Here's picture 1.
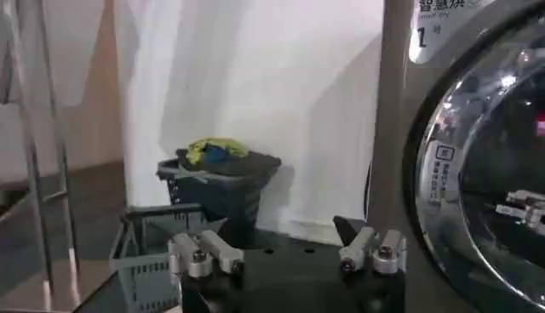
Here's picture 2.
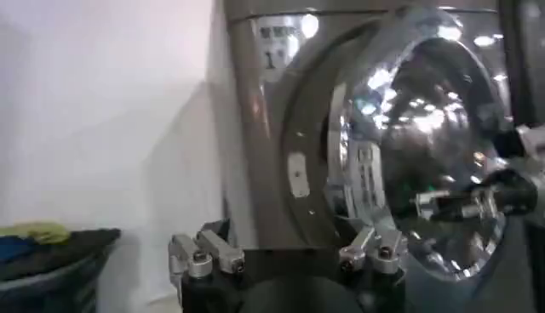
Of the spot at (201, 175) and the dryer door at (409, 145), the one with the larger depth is the spot at (201, 175).
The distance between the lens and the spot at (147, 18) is 1148 millimeters.
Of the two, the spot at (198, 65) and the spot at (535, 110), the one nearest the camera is the spot at (535, 110).
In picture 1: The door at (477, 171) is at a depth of 493 millimeters.
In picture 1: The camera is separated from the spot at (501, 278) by 457 millimeters.
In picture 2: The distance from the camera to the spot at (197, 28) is 1200 millimeters.
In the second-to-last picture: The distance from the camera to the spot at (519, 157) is 475 millimeters.
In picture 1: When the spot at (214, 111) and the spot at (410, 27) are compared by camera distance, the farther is the spot at (214, 111).
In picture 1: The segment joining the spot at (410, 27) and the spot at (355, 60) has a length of 750 millimeters.
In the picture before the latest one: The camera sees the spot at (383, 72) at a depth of 518 millimeters.
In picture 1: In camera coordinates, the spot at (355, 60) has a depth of 1189 millimeters.
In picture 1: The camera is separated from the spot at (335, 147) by 1290 millimeters.
